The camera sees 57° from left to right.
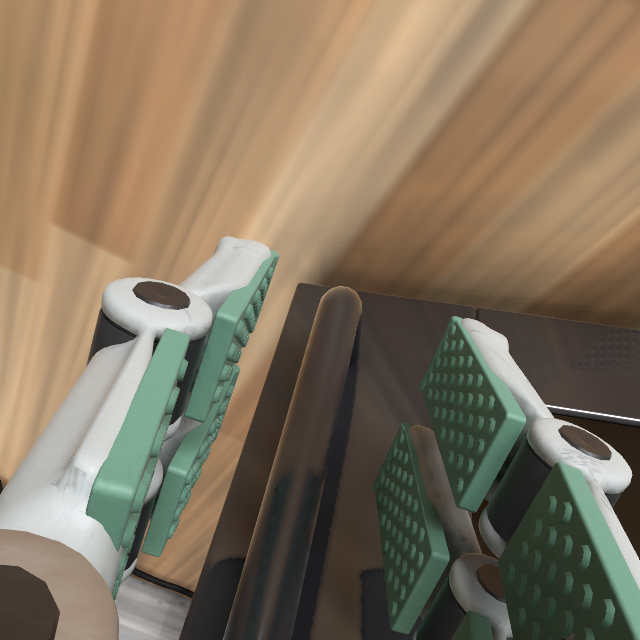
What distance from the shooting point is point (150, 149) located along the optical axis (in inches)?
9.24

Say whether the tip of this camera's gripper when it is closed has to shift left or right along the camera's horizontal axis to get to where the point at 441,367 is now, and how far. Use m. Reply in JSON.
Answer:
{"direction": "right", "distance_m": 0.025}

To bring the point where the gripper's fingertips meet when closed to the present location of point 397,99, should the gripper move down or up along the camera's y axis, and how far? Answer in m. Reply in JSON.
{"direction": "up", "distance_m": 0.095}

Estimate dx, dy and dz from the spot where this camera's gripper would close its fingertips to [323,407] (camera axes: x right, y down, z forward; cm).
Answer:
(-0.1, 0.4, 3.1)

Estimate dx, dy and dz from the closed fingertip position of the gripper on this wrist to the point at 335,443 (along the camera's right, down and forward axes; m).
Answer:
(0.004, 0.021, 0.068)

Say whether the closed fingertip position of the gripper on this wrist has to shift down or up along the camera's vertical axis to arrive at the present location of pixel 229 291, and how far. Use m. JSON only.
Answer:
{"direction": "up", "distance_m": 0.025}

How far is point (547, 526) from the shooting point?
80 millimetres

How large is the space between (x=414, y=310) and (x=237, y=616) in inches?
5.72

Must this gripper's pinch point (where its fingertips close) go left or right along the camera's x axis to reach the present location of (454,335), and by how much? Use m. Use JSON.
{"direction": "right", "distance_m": 0.028}

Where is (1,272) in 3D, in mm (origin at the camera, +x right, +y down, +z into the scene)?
(-164, -24, 305)

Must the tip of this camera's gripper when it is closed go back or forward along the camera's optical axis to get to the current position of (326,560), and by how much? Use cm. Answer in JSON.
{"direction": "forward", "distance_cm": 4.1}

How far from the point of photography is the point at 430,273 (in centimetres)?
25.1

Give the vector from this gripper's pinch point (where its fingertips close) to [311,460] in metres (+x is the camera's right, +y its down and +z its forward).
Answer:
(-0.004, 0.015, 0.020)

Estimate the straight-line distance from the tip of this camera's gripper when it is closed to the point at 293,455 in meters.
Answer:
0.026

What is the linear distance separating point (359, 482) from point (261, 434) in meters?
0.036

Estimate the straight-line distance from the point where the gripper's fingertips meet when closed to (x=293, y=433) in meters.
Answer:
0.028

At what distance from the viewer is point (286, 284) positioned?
272 millimetres

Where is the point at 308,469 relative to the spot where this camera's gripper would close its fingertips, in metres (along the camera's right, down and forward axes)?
(-0.004, 0.017, 0.018)

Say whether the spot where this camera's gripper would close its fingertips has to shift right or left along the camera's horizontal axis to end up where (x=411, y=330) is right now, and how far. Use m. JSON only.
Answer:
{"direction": "right", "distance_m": 0.034}

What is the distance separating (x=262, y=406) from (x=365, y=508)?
5.1 centimetres
